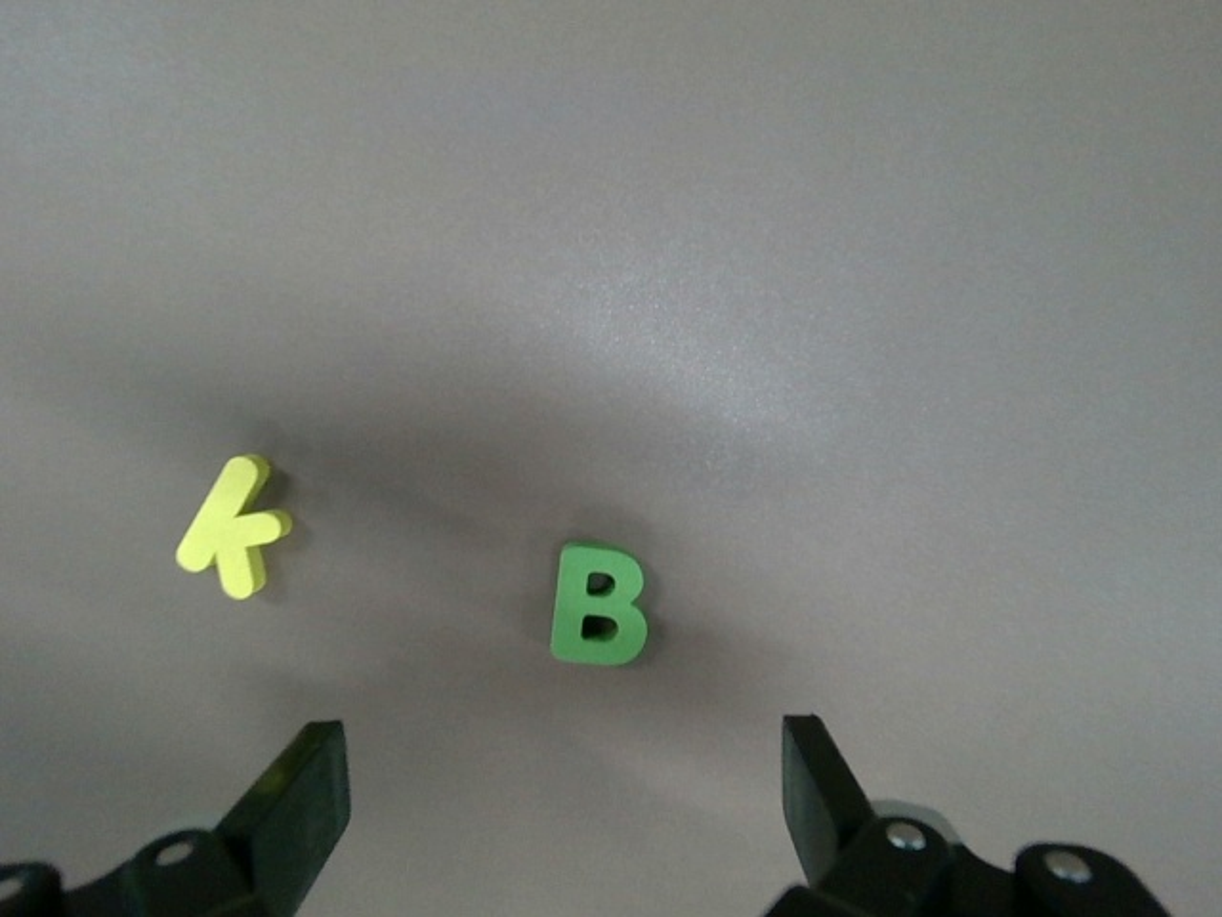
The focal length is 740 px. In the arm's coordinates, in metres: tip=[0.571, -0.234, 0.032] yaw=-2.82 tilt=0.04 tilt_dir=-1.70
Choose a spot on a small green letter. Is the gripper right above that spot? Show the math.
Small green letter: pixel (600, 629)
Going straight down, the gripper lands at: (571, 669)
Gap right in the image ≈ 0.008 m
Gap up in the image ≈ 0.012 m
Image right, in the arm's axes = (cos(yaw), sin(yaw)) = (cos(-2.82), sin(-2.82)) = (-0.949, -0.316)
Image up, in the arm's axes = (-sin(yaw), cos(yaw)) = (0.316, -0.949)
Move = gap right × image right + gap up × image up = 0.008 × (-0.949, -0.316) + 0.012 × (0.316, -0.949) = (-0.004, -0.014) m
New position = tip + move = (0.571, -0.234) + (-0.004, -0.014) = (0.567, -0.248) m
Length of the move = √((-0.004)² + (-0.014)²) = 0.015 m
Lined up (within 0.02 m)? 0.015 < 0.02, so yes
